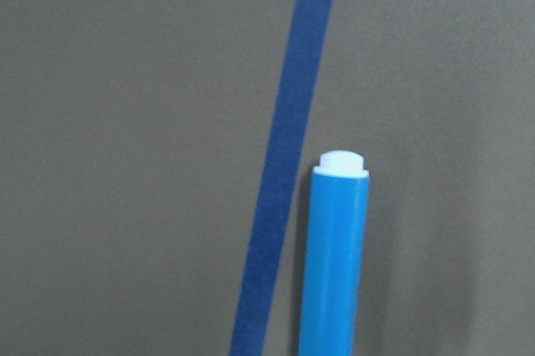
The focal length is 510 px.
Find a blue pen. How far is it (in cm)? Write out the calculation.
Pixel: (341, 177)
Edges: (302, 308), (355, 312)
Size in the image = √((355 - 302)² + (312 - 308)²) = 53 px
Physical size ≈ 1.5 cm
Distance from the camera = focal length × physical size / size in the image = 510 × 1.5 / 53 = 14.4 cm
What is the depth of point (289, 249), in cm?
15.2
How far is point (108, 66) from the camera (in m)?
0.15
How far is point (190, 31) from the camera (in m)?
0.14
